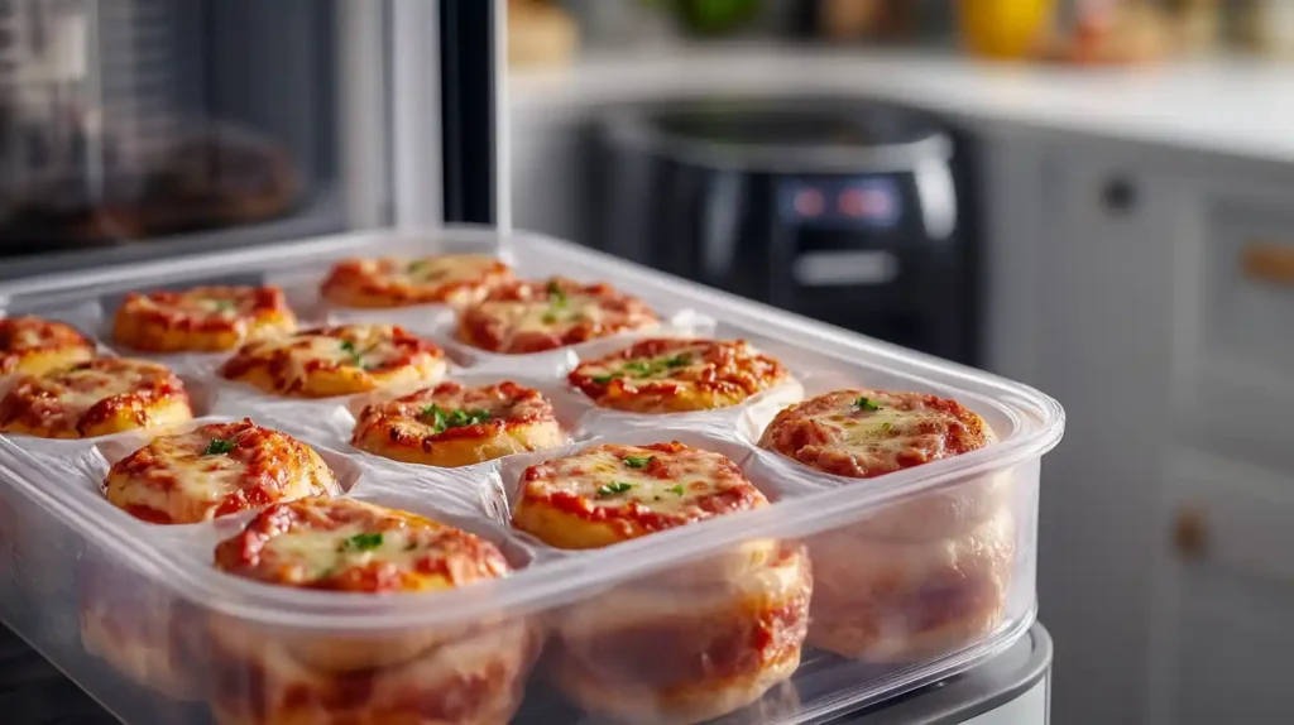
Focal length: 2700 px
Looking at this photo, what's the depth of the black air fryer? Report lengths in meters. Answer: About 1.98 m
